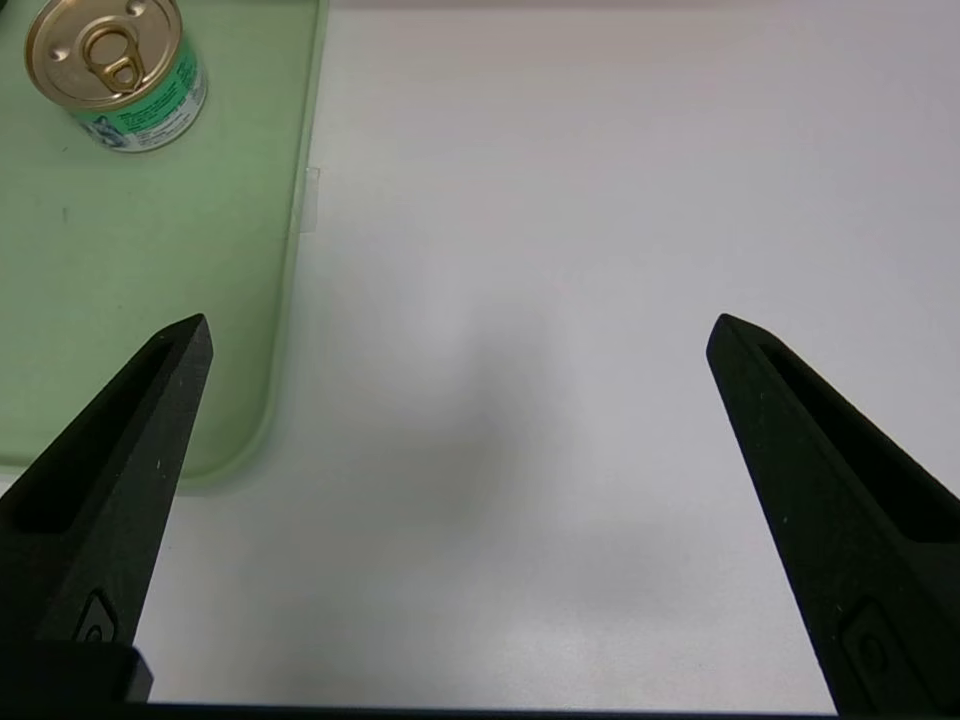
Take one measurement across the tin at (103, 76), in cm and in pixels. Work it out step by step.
Actual span ≈ 6.9 cm
Opposite edges: (30, 76), (204, 76)
Span in the image = 204 - 30 = 174 px
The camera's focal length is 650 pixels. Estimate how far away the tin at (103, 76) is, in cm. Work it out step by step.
Distance = focal length × actual span / span in the image = 650 × 6.9 / 174 = 25.8 cm
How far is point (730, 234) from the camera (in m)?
0.272
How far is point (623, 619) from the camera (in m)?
0.229
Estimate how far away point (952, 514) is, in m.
0.078
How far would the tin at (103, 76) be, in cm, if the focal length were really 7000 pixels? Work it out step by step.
Distance = focal length × actual span / span in the image = 7000 × 6.9 / 174 = 277.6 cm
